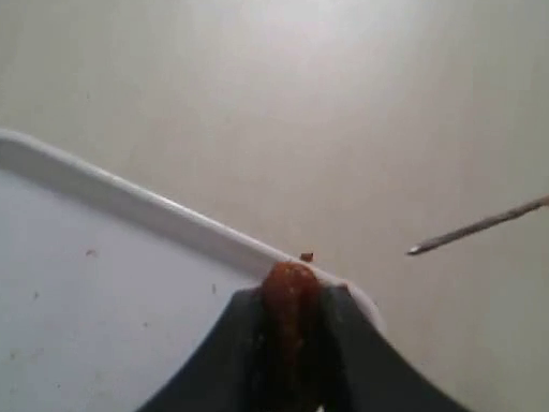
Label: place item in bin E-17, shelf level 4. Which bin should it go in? It should go in bin E-17.
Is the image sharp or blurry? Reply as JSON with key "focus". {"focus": "blurry"}
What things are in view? A white tray with a raised rim, a pale surface, a thin brown stick-like object, small crumbs, and a reddish-brown item at the dark gripper.
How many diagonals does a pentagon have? A pentagon has five diagonals.
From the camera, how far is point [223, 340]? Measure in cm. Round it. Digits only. 9
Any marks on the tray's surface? Yes, it has scattered small brownish specks on it.
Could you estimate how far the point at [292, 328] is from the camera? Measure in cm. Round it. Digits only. 11
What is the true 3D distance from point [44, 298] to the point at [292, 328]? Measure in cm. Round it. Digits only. 19
